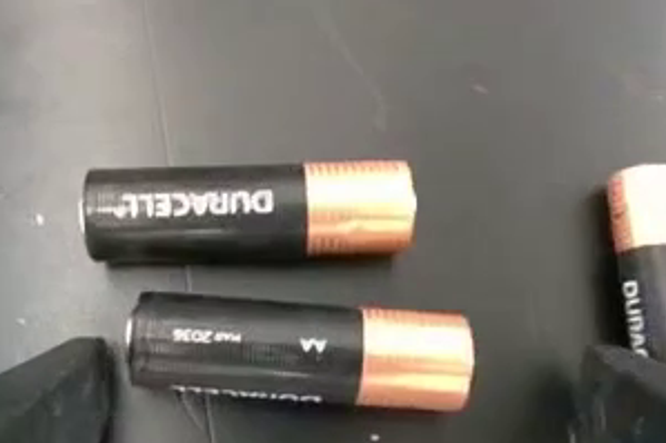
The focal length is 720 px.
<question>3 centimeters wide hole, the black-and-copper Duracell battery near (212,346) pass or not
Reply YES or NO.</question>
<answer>YES.</answer>
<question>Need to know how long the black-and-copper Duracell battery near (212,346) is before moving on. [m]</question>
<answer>0.052</answer>
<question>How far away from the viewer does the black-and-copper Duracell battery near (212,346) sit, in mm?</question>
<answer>110</answer>
